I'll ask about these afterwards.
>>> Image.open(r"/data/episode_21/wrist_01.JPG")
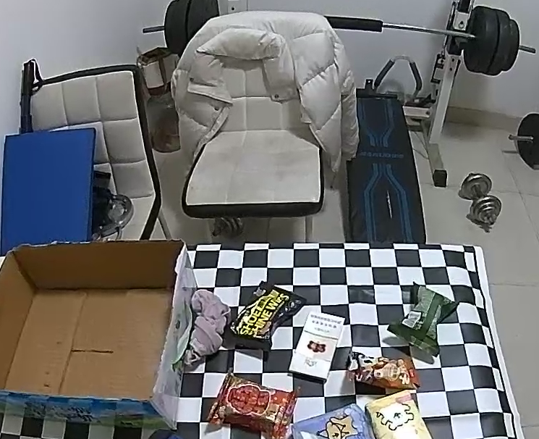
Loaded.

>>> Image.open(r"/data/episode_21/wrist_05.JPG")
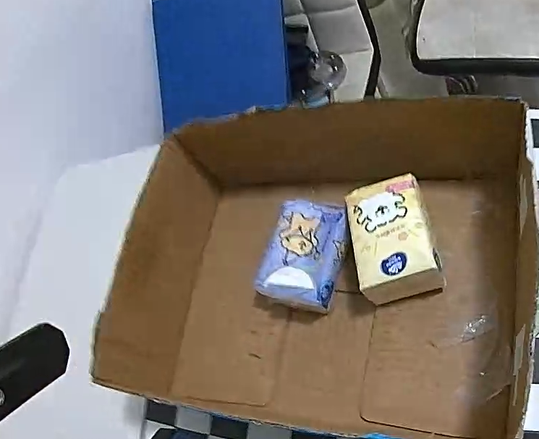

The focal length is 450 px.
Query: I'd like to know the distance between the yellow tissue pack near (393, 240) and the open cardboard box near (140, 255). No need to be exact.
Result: roughly 23 cm
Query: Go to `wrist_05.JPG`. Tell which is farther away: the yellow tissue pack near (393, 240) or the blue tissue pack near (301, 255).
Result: the blue tissue pack
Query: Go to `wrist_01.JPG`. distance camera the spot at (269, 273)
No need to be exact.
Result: roughly 73 cm
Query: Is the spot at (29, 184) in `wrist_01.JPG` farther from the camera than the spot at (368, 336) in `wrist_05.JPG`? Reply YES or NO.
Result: YES
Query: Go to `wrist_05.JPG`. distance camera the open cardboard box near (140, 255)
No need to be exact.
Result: roughly 40 cm
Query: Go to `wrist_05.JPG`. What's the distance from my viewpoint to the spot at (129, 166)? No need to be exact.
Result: roughly 63 cm
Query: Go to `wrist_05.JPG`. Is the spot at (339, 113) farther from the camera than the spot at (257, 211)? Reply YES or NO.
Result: NO
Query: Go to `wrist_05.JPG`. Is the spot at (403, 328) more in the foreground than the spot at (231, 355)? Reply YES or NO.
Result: YES
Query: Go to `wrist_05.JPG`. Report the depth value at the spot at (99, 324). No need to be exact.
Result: roughly 36 cm
